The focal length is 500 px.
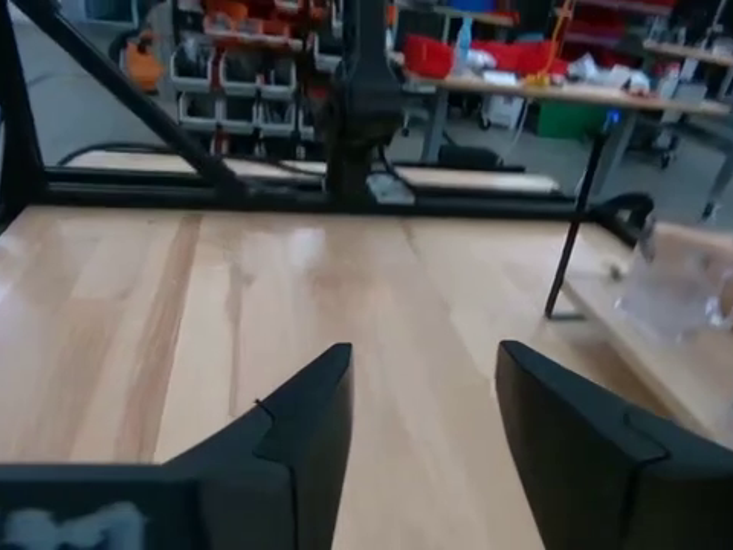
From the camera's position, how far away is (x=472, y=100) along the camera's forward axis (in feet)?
14.94

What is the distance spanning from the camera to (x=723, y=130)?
325.9cm

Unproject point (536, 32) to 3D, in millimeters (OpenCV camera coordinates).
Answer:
(1340, -1903, 3834)

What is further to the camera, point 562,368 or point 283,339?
point 283,339

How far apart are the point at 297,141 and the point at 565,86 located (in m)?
1.34

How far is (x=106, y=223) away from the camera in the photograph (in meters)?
0.53

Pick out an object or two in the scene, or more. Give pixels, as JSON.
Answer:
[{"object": "tiny clear cup", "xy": [672, 294]}]

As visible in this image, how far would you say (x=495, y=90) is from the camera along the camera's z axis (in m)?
2.17

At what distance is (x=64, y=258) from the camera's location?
0.46 metres

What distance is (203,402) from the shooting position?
1.094 ft

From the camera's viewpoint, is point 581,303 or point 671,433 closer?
point 671,433

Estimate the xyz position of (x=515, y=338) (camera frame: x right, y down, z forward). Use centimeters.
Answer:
(13.3, 5.7, 43.8)

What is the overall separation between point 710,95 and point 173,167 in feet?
10.89

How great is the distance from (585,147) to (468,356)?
14.219 ft

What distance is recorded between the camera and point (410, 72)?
6.904 feet

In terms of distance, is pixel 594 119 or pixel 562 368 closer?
pixel 562 368

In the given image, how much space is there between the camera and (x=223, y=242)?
1.715ft

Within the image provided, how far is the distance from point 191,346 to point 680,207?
3817mm
